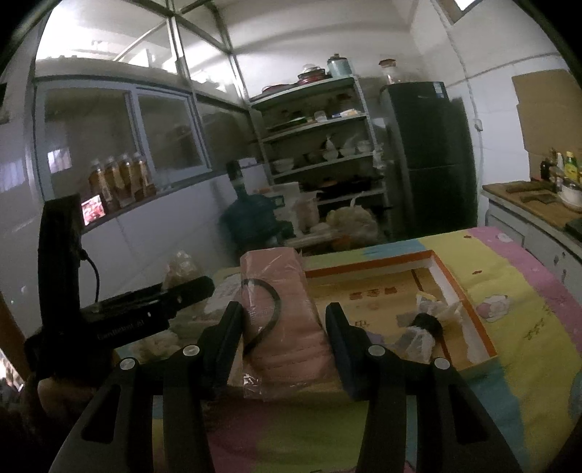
Depth comparison of the spot at pixel (x=271, y=86) and the spot at pixel (x=254, y=301): the farther is the spot at pixel (x=271, y=86).
The distance from the camera to the spot at pixel (x=446, y=301) is 10 inches.
The 3D distance between the spot at pixel (x=446, y=301) and the spot at pixel (x=271, y=86) comes to 83 inches.
Weighing the spot at pixel (x=256, y=267) against the spot at pixel (x=123, y=204) for camera distance, the nearer is the spot at pixel (x=256, y=267).
The camera is separated from the spot at pixel (x=349, y=364) by 3 inches.
Along the camera's viewing axis, the spot at pixel (x=430, y=285) is 11 inches out.
